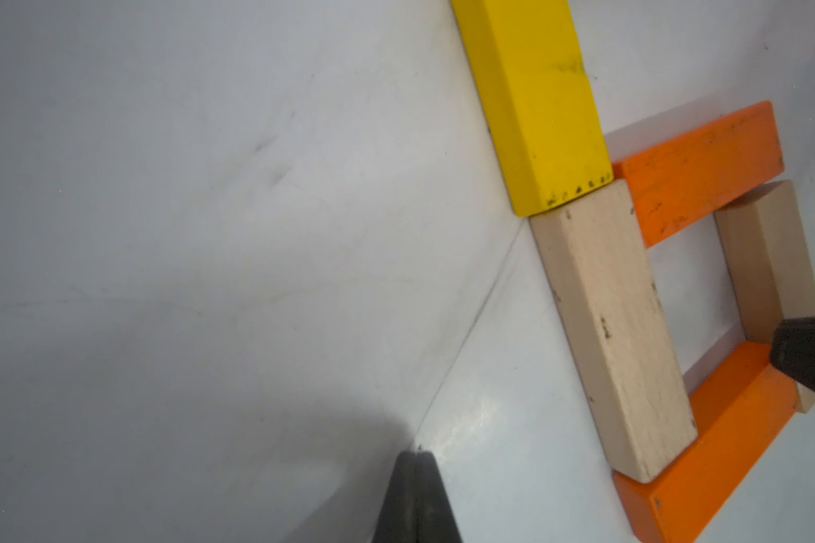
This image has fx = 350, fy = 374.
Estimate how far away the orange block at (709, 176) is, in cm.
12.5
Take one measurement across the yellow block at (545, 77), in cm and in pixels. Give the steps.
Physical span ≈ 3.1 cm
Edge pixels: (481, 97), (583, 66)
Span in the image = √((583 - 481)² + (97 - 66)²) = 107 px
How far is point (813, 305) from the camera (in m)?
0.15
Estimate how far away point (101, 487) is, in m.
0.07
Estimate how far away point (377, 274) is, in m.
0.09
